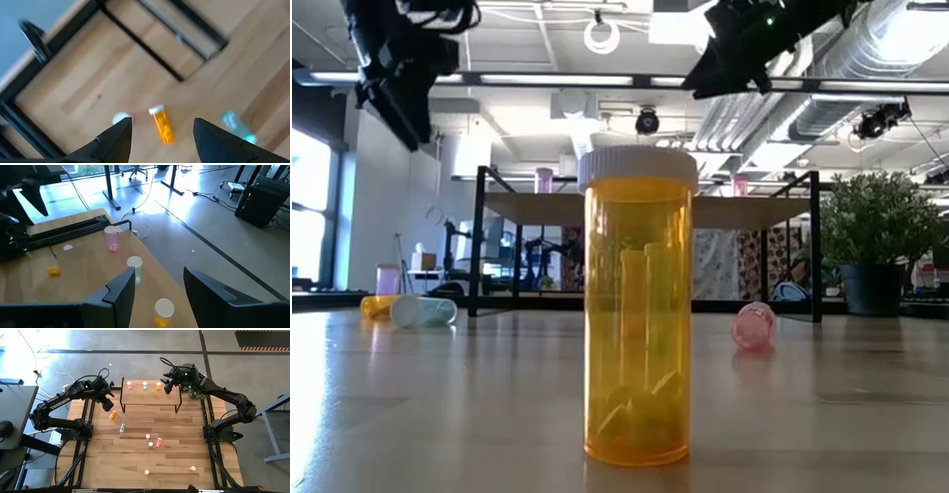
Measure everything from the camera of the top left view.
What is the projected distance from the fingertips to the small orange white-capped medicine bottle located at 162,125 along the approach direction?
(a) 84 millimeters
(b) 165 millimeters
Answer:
(b)
